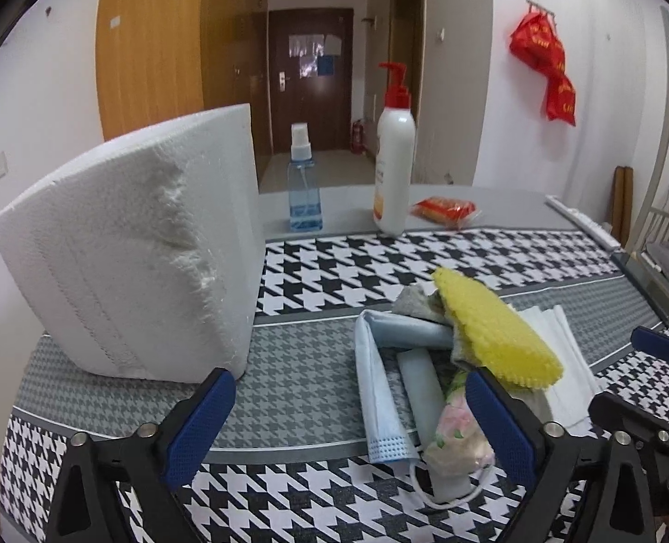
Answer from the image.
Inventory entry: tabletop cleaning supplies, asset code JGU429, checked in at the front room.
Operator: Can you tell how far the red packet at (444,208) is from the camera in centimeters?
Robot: 35.1 centimeters
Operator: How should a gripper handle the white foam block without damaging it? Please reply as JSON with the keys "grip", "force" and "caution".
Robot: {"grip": "hold it on opposite faces with broad contact", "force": "light and even", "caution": "foam dents and crumbles easily, so avoid the rough, broken edge"}
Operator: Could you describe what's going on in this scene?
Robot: Robot grippers with blue pads reach over a table covered with a black, white and grey houndstooth cloth. On it are a large white foam block, a pile of soft items including a yellow cloth and a blue face mask, and two bottles near the back. Behind the table are white walls, wooden panels and a dark brown door.
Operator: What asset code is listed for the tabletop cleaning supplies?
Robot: The asset code listed is JGU429.
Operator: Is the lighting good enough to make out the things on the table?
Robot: Yes, the scene is evenly and brightly lit, so the items on the table are easy to see.
